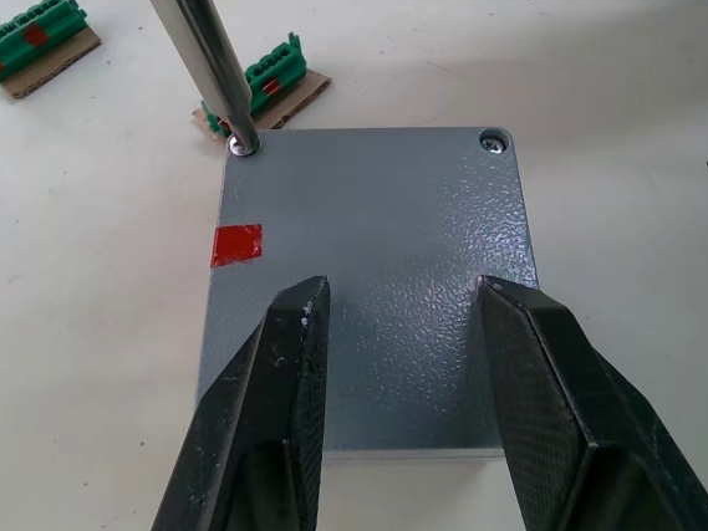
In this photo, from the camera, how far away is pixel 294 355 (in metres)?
0.07

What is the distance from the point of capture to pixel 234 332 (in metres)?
0.10

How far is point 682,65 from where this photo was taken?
189 millimetres

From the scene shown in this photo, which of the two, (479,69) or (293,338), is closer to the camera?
(293,338)

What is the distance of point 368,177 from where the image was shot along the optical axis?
0.353 feet

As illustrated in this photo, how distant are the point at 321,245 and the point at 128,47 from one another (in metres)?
0.16

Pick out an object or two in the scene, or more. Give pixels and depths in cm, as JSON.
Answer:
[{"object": "lid", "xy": [370, 282], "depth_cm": 9.8}]

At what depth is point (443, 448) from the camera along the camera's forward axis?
8.9 cm

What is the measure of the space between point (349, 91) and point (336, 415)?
13.6cm

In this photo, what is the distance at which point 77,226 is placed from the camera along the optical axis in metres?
0.16

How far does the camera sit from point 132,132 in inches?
7.11

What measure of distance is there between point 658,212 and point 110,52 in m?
0.22

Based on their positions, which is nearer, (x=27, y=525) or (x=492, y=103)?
(x=27, y=525)

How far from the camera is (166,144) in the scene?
17.8 centimetres

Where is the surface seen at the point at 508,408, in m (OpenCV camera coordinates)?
(0.026, 0.024, 0.082)

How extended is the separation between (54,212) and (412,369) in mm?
140

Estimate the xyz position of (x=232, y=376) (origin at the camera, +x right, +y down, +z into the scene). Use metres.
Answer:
(-0.017, 0.015, 0.068)

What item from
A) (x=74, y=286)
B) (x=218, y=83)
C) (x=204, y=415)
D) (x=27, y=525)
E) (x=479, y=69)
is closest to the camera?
(x=204, y=415)
